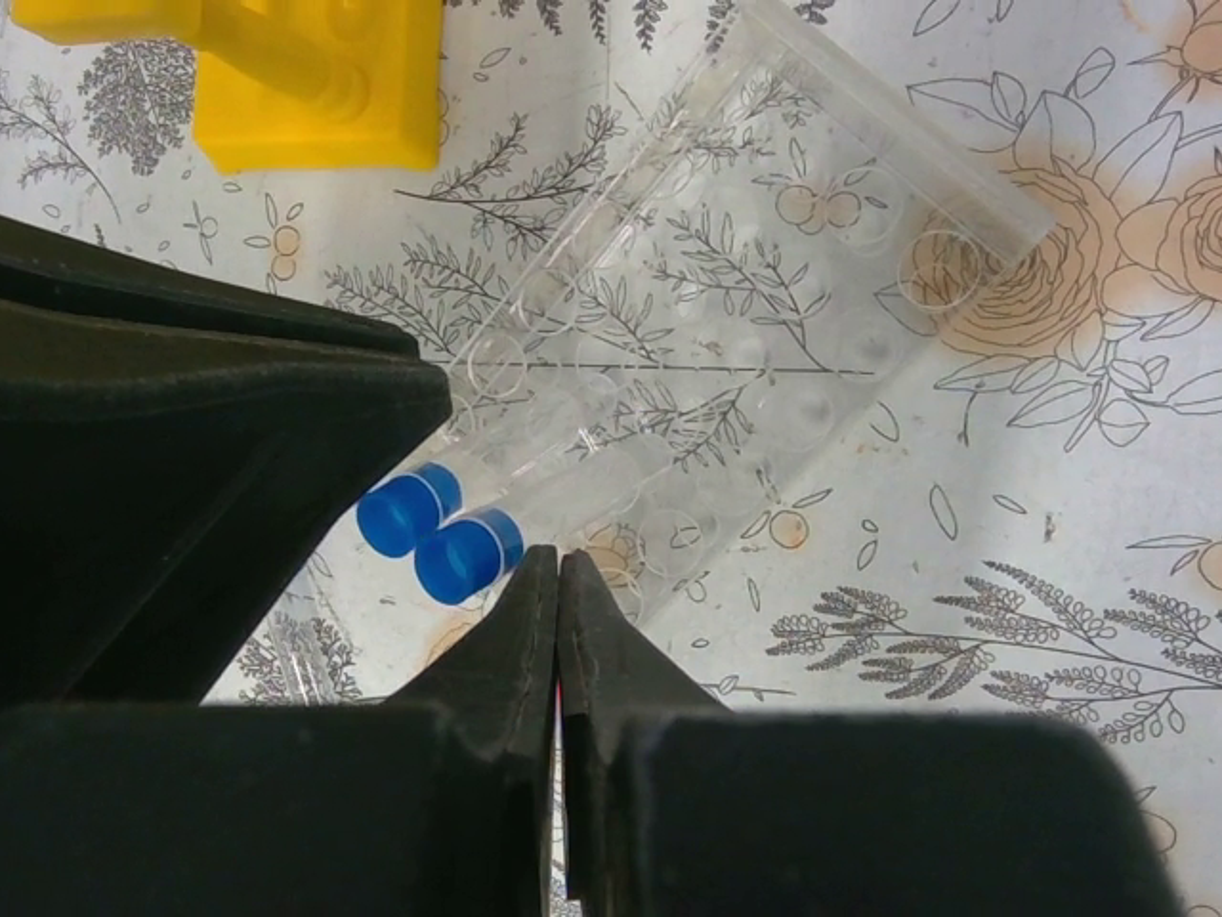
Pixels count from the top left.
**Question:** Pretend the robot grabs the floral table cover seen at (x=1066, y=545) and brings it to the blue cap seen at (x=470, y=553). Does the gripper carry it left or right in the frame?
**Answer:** Left.

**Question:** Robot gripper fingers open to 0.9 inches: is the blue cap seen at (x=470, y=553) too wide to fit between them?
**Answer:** No.

